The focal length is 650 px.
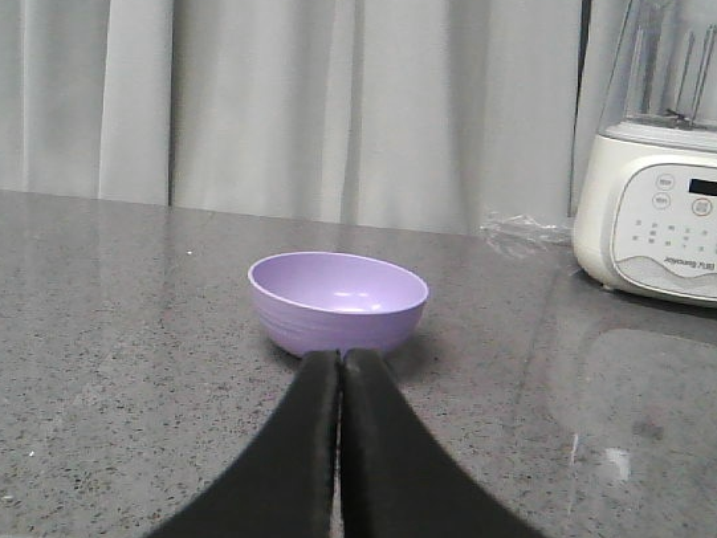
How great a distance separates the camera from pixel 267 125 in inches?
34.74

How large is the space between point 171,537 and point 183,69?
0.873 meters

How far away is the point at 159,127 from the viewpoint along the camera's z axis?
0.858 metres

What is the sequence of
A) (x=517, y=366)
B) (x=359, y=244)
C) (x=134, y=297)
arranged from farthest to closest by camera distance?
(x=359, y=244), (x=134, y=297), (x=517, y=366)

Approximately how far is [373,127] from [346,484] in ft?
2.727

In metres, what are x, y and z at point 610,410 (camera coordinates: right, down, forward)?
(0.175, 0.098, 0.470)

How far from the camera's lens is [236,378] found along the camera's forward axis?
446mm

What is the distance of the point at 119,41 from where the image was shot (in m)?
0.826

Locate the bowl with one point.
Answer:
[338,302]

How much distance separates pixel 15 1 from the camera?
83.1cm

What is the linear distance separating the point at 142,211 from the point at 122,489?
22.76 inches

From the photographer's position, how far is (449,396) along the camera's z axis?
0.458 m

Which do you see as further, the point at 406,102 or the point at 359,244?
the point at 406,102

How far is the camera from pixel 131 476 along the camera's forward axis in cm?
33.8

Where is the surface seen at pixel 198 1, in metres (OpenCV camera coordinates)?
(-0.210, -0.350, 0.844)

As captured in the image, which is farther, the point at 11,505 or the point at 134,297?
the point at 134,297

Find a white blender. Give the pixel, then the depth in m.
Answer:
(685,137), 0.668 m

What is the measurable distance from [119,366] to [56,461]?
0.108 m

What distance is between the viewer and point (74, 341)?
473mm
